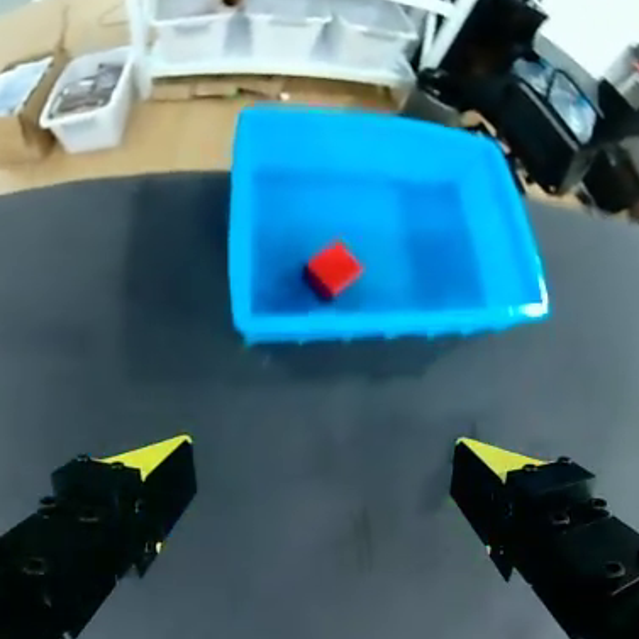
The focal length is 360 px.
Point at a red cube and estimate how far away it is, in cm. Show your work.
Position in the image: (334, 268)
Edge pixels: (317, 252), (346, 287)
Size in the image = √((346 − 317)² + (287 − 252)²) = 45 px
Physical size ≈ 3.2 cm
Distance = focal length × physical size ÷ size in the image = 360 × 3.2 ÷ 45 = 25.6 cm
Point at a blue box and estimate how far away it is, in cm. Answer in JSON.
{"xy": [377, 322], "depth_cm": 20.2}
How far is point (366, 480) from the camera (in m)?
0.242
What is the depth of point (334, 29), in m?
1.015
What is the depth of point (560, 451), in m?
0.284
